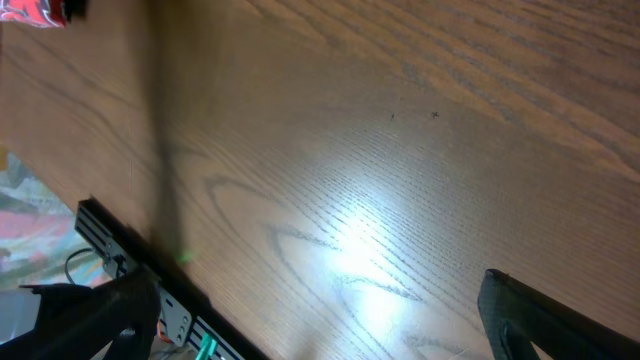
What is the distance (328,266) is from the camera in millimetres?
362

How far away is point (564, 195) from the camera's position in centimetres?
25.1

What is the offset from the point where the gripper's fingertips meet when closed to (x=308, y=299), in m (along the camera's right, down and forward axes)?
(-0.010, 0.108, 0.287)

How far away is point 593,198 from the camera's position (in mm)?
244

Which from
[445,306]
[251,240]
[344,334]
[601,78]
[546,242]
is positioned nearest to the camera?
[601,78]

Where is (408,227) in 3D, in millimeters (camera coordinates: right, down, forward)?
(88, 47, 313)

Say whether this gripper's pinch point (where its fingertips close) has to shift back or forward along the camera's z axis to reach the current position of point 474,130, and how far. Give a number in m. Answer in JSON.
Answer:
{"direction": "forward", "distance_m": 0.179}

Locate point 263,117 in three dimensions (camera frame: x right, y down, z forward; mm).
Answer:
(-61, -70, 372)

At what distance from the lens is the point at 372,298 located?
343 mm

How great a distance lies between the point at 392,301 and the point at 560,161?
197 mm

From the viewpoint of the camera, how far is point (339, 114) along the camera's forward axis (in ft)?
1.078

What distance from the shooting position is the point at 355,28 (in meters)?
0.308

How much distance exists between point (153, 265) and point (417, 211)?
40.9 cm

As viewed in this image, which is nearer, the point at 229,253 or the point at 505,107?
the point at 505,107

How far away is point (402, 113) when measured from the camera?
11.80 inches

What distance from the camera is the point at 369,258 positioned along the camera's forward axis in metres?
0.337

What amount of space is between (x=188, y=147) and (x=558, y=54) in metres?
0.407

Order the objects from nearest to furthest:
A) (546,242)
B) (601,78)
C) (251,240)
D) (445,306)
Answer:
(601,78)
(546,242)
(445,306)
(251,240)

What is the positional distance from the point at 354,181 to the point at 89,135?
477 mm

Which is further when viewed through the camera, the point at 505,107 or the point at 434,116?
the point at 434,116

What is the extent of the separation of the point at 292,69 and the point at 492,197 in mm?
231

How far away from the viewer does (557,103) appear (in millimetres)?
245

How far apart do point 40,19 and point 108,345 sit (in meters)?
0.573

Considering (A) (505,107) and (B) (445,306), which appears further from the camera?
(B) (445,306)

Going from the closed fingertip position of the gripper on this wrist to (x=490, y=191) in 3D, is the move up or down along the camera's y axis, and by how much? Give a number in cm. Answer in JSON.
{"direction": "up", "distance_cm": 2.4}

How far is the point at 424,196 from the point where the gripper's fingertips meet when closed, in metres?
0.231

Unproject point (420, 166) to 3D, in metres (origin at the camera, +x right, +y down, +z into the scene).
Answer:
(0.095, -0.011, 0.299)
